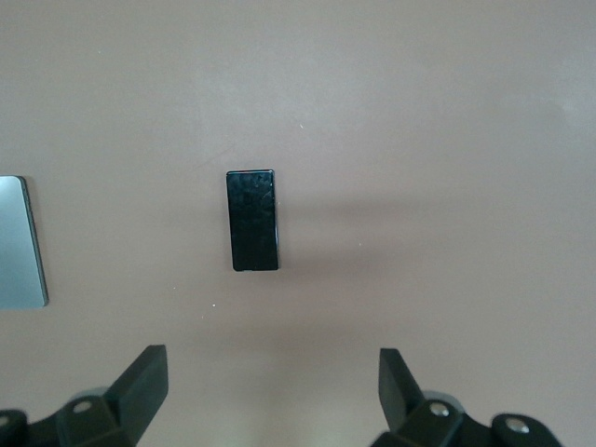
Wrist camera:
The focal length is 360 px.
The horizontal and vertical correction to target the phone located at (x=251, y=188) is 0.059 m to the left and 0.070 m up.
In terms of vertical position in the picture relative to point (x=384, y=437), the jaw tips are further up.
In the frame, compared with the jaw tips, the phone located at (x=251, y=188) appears higher.
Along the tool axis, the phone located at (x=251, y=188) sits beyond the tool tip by 0.396 m.
